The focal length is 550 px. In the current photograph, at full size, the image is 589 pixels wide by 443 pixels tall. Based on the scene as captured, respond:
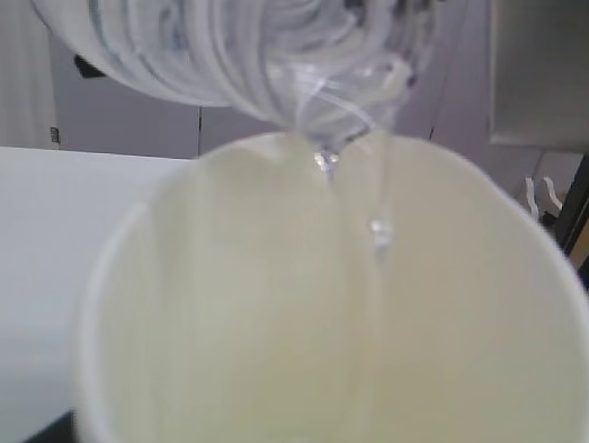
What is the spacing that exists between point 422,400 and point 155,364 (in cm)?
5.2

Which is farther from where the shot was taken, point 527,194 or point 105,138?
point 527,194

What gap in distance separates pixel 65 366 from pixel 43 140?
1251 millimetres

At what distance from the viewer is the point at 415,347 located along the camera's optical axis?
0.110m

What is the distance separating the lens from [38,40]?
1.318 meters

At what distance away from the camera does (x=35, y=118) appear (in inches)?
53.42

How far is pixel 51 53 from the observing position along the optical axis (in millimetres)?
1341

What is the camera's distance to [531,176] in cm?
195.6

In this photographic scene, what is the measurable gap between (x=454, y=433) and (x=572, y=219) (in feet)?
3.980

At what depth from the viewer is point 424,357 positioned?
0.108 meters

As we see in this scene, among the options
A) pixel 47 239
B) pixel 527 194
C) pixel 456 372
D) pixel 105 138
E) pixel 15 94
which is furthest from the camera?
pixel 527 194

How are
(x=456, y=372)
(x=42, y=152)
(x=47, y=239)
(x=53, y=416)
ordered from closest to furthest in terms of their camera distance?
(x=456, y=372)
(x=53, y=416)
(x=47, y=239)
(x=42, y=152)

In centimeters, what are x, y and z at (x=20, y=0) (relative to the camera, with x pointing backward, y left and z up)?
(-122.6, 59.7, 48.2)

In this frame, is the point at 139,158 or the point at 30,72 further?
the point at 30,72

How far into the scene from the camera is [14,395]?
10.85 inches

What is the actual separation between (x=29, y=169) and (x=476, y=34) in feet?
4.769

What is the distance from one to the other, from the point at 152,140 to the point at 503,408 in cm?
152.4

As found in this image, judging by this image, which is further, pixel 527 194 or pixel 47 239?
pixel 527 194

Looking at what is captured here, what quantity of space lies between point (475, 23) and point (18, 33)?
3.899 ft

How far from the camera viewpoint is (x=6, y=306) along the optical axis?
32.6 cm

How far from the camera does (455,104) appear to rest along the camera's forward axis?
67.62 inches

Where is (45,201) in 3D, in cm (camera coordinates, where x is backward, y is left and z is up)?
(-42.4, 18.8, 1.5)

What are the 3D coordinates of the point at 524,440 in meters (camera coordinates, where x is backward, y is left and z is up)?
(-0.074, -0.031, -0.029)
